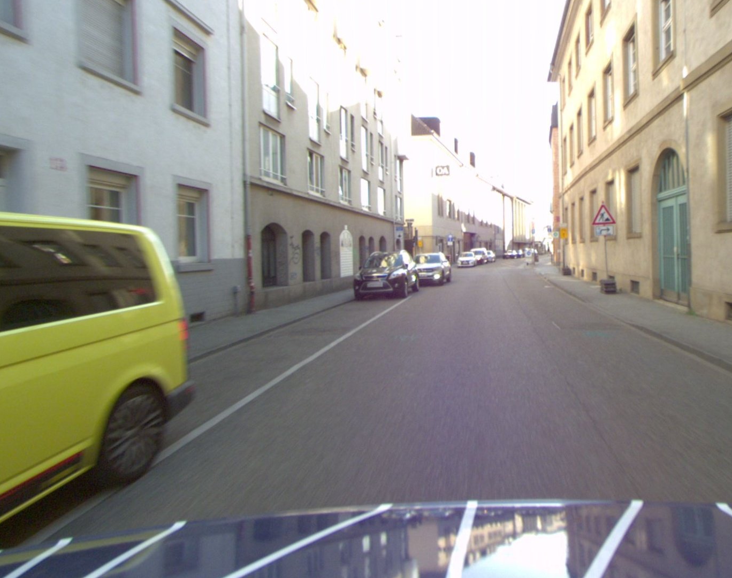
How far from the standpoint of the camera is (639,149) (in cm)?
1255

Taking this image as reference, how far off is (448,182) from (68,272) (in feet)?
164

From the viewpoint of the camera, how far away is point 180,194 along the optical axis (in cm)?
1105

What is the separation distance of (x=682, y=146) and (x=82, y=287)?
36.3 ft

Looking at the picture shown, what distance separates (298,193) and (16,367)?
13.8m

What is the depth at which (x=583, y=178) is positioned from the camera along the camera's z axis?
68.5 feet

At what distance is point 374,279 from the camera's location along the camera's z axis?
1685 centimetres

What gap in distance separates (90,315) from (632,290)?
1449cm

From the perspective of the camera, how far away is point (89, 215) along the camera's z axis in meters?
8.99

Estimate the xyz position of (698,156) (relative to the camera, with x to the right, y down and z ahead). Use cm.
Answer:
(679, -269, 859)

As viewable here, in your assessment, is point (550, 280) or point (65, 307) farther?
point (550, 280)

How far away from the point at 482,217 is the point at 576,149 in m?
46.7

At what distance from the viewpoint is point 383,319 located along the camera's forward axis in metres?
12.9

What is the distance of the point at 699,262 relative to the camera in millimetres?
8802

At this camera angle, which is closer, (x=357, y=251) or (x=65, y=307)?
(x=65, y=307)

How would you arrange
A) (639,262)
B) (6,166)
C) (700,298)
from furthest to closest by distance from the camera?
(639,262) > (700,298) > (6,166)

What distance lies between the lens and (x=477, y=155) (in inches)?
2667

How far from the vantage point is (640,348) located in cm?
754

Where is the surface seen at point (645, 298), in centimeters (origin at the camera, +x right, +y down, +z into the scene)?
(803, 31, 1257)

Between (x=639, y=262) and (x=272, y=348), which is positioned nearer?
(x=272, y=348)

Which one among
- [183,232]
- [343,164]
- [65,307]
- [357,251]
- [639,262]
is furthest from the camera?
[357,251]

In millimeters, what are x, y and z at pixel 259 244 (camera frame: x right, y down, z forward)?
(-2641, -1246, 14135)

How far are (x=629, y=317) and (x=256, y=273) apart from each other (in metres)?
9.70
